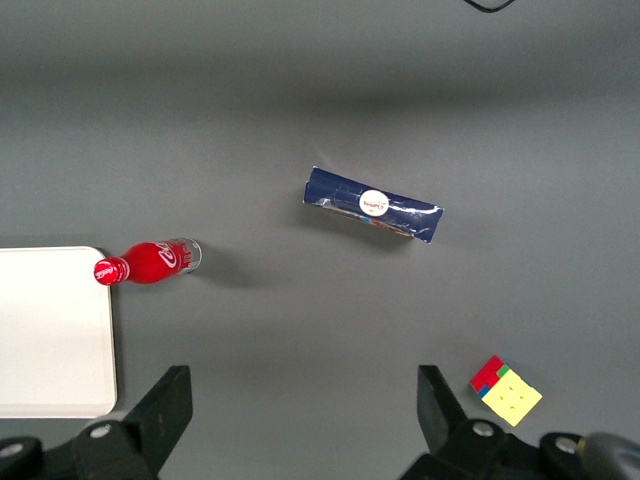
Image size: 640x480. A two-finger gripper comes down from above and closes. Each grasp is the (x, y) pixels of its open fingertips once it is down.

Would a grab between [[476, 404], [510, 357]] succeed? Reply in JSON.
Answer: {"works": true}

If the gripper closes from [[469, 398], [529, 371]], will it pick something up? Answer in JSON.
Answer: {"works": true}

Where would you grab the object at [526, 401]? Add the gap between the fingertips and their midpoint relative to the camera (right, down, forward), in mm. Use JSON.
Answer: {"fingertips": [[472, 399], [534, 381]], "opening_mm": 88, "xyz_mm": [249, 209, 532]}

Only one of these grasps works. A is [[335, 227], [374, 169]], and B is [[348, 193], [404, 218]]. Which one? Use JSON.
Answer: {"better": "A", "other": "too_narrow"}

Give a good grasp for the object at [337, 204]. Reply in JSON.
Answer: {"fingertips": [[363, 226], [378, 181]]}

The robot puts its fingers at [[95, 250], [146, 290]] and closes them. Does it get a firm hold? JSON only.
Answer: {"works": true}

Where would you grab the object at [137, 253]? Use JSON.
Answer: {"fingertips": [[124, 244], [135, 288]]}

